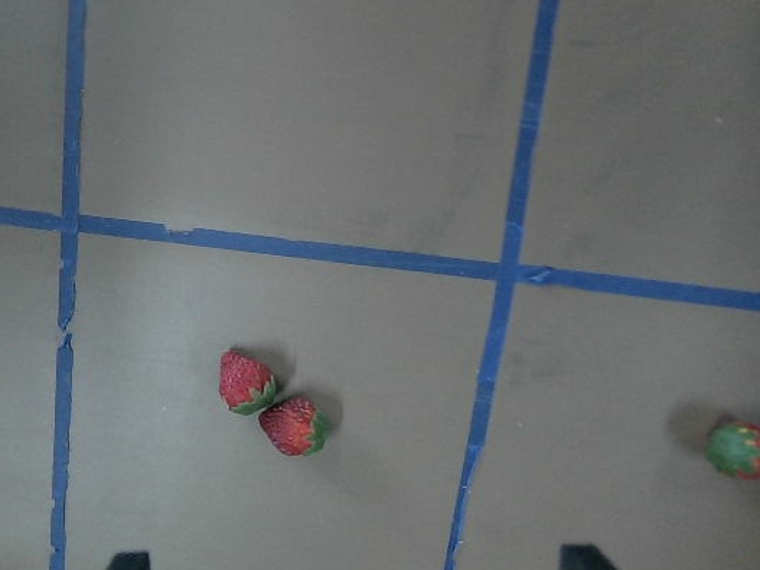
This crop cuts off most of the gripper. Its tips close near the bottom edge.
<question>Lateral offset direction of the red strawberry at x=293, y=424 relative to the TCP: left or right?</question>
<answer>Left.</answer>
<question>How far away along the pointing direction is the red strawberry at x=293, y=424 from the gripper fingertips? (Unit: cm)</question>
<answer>20.3 cm.</answer>
